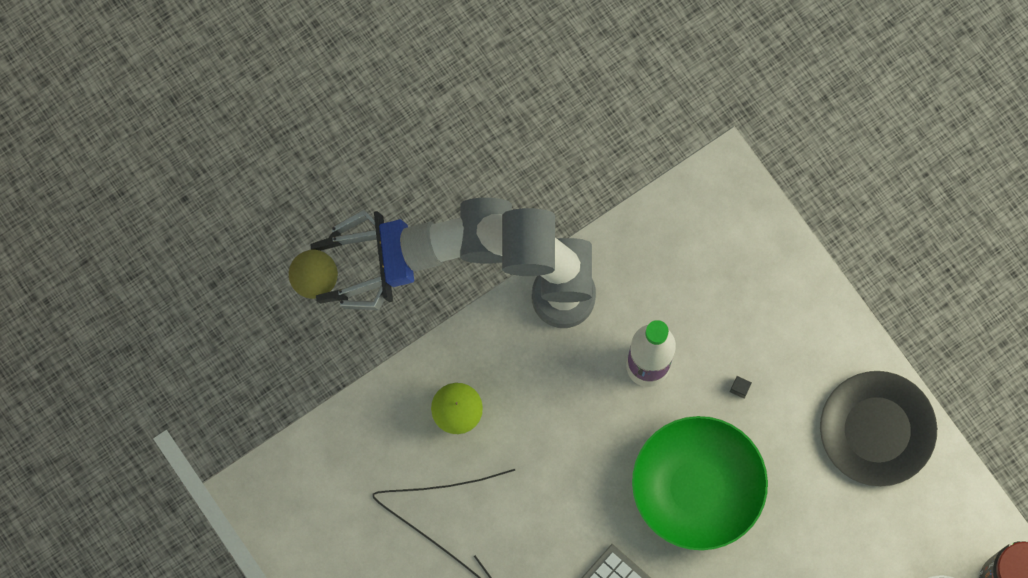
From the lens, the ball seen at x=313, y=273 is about 12.5 ft away.
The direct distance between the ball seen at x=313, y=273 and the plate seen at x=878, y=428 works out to 2.7 ft.
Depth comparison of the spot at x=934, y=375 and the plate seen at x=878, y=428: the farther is the spot at x=934, y=375.
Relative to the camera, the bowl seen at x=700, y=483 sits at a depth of 12.9 ft.
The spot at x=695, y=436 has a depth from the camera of 12.9 ft.
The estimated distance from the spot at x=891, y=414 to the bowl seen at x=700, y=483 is 0.9 ft.
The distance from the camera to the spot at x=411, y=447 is 12.9 ft.
